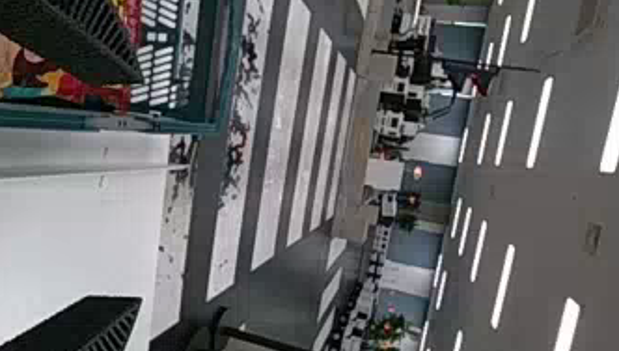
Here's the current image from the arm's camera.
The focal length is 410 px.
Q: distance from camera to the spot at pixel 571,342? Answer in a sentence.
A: The spot at pixel 571,342 appears at a camera distance of 11.6 feet.
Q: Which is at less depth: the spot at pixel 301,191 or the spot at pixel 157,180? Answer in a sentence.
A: Comparing the spot at pixel 301,191 with the spot at pixel 157,180, the nearer to the camera is the spot at pixel 157,180.
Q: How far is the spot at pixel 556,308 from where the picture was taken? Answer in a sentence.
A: In camera coordinates, the spot at pixel 556,308 has a depth of 13.2 feet.
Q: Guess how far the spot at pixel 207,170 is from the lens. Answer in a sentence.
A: The depth at the spot at pixel 207,170 is 7.6 feet.
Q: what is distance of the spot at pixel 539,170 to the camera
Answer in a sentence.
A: In camera coordinates, the spot at pixel 539,170 has a depth of 17.9 feet.
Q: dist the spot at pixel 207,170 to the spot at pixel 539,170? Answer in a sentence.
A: distance from the spot at pixel 207,170 to the spot at pixel 539,170 is roughly 15.7 feet
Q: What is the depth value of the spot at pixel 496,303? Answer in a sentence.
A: The spot at pixel 496,303 appears at a camera distance of 19.9 feet.
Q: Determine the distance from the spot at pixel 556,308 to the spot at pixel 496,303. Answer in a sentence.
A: The distance separating the spot at pixel 556,308 and the spot at pixel 496,303 is roughly 7.1 feet.
